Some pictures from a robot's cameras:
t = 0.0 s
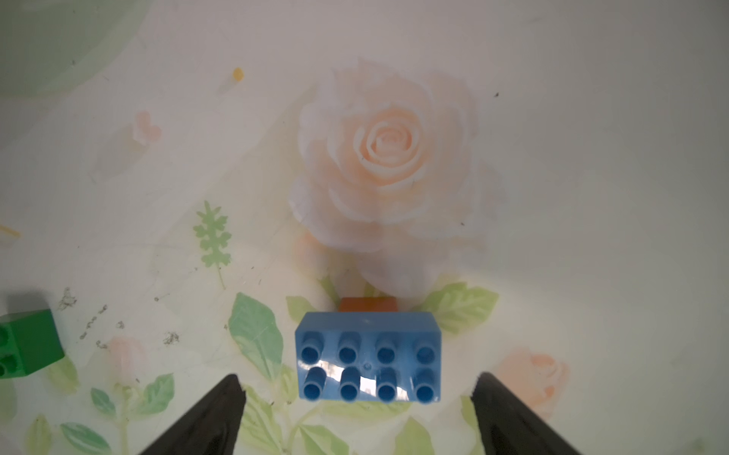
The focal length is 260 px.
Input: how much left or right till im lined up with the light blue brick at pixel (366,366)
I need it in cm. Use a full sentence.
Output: Measured left/right from the fingertips, the light blue brick at pixel (366,366) sits 0.3 centimetres right.
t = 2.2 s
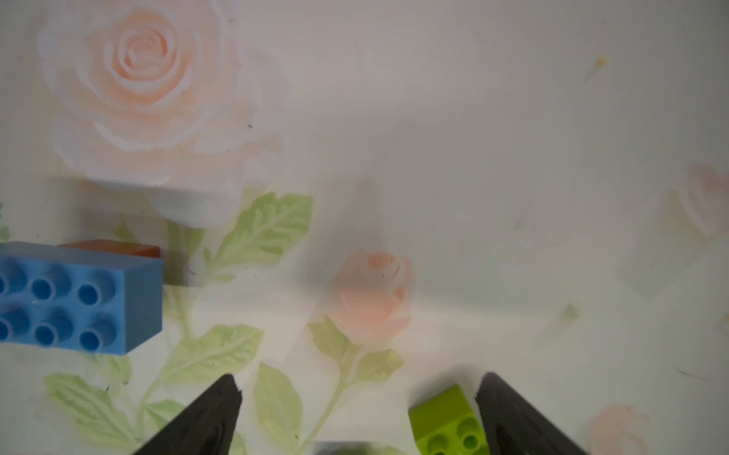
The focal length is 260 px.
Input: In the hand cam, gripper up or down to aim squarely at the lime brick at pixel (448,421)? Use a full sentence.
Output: For the jaws to point directly at the lime brick at pixel (448,421), the camera frame direction is down.
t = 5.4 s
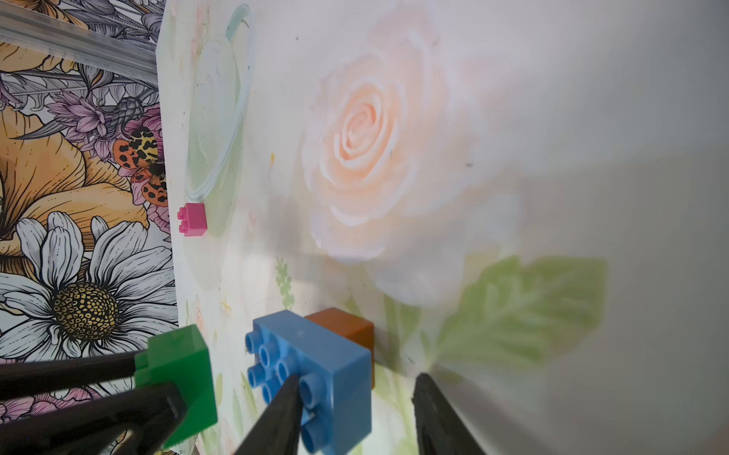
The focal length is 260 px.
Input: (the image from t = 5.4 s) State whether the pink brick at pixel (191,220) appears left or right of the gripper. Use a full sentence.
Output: With respect to the fingers, the pink brick at pixel (191,220) is located on the left.
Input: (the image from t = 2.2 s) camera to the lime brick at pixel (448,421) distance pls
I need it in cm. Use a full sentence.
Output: The lime brick at pixel (448,421) sits 12.5 centimetres from the camera.
